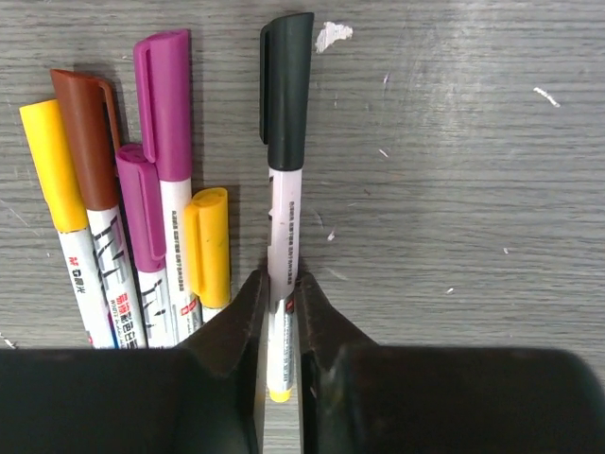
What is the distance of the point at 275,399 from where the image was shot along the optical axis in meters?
0.169

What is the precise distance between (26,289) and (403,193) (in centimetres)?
14.6

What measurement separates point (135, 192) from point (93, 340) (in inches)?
2.69

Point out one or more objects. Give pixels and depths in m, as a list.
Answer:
- black plastic cap [286,90]: 0.109 m
- grey wood-grain table [507,189]: 0.134 m
- black-capped white plastic marker pen [279,223]: 0.129 m

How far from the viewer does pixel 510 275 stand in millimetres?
148

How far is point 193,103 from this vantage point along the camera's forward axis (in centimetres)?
12.2

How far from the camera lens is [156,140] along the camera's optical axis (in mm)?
117

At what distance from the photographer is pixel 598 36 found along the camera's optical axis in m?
0.114

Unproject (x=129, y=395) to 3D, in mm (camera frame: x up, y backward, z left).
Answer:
(-14, -32, 14)

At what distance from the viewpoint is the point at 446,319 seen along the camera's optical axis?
0.157 meters

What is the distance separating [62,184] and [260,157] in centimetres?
6.2

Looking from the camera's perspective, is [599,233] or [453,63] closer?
[453,63]

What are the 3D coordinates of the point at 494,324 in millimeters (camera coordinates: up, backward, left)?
(-38, -158, -74)

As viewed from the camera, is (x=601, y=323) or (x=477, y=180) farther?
(x=601, y=323)

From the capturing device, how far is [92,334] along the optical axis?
0.152m

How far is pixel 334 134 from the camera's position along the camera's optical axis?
0.126 metres

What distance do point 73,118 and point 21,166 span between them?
0.034 m

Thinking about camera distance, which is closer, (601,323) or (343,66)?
(343,66)
